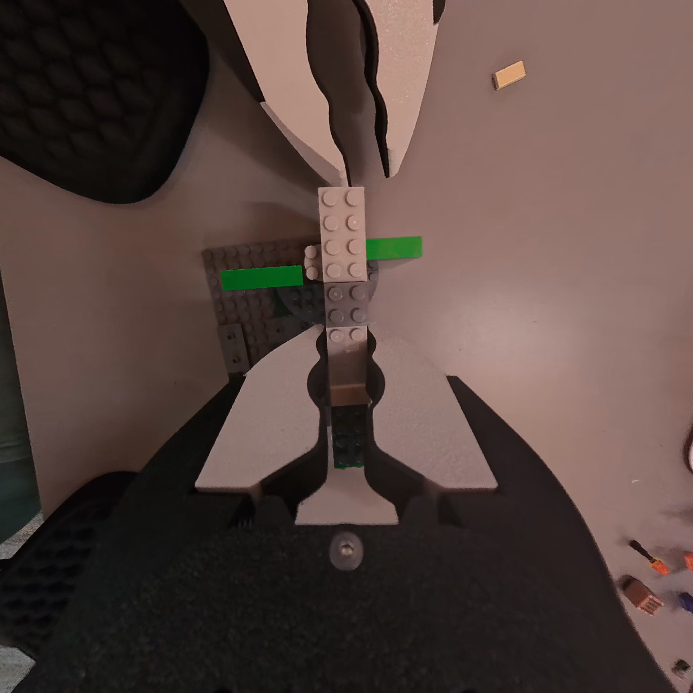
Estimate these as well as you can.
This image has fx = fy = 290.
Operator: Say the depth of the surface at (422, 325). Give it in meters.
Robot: Its depth is about 0.199 m.
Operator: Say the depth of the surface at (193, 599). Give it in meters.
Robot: Its depth is about 0.044 m.
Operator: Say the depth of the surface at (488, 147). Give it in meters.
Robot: Its depth is about 0.177 m.
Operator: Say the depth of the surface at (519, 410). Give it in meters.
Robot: Its depth is about 0.213 m.
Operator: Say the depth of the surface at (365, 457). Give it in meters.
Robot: Its depth is about 0.079 m.
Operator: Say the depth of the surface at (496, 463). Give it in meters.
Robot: Its depth is about 0.068 m.
